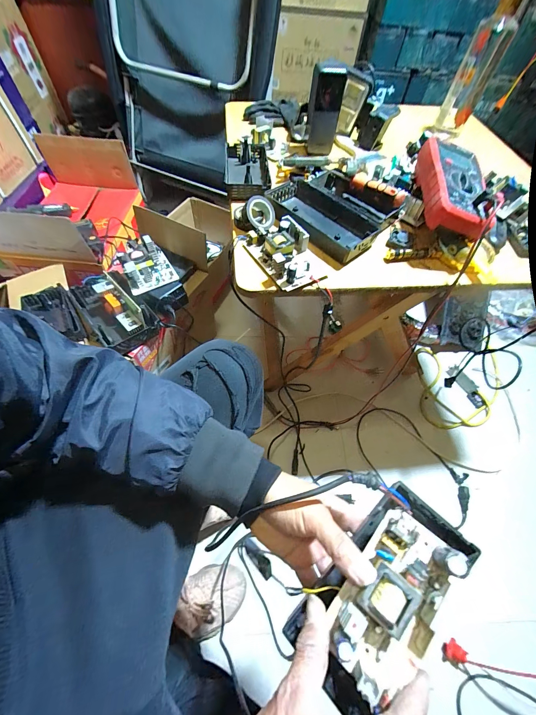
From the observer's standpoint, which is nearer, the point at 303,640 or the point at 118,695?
the point at 303,640

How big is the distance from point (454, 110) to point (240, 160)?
1.657 feet

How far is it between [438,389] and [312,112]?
0.840 meters

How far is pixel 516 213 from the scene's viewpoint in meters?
0.472

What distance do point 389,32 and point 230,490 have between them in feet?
4.634

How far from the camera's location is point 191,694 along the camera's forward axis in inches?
15.83

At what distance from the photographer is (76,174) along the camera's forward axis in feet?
2.976

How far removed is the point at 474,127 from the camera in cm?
63.2

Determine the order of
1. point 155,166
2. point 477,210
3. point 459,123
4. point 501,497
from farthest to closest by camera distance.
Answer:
point 155,166 → point 501,497 → point 459,123 → point 477,210

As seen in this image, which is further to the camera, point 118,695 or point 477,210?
point 477,210

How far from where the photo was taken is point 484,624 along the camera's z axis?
642mm

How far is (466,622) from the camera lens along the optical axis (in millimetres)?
645

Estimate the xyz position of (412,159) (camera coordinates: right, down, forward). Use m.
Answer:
(0.265, -0.362, 0.515)

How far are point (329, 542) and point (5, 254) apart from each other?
0.999 m

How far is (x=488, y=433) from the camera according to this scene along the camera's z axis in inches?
33.77

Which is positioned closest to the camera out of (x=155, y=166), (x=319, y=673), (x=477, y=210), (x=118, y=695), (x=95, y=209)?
(x=319, y=673)

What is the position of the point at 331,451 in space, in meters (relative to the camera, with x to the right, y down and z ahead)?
(0.185, 0.273, 0.812)

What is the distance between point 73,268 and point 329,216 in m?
0.713

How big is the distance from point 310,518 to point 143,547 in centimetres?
19.1

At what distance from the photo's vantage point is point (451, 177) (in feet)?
1.334

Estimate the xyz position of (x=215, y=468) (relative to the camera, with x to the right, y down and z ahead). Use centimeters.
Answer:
(-5.3, 11.3, 28.2)

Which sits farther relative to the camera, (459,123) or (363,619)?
(459,123)

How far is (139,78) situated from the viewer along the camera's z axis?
0.911m
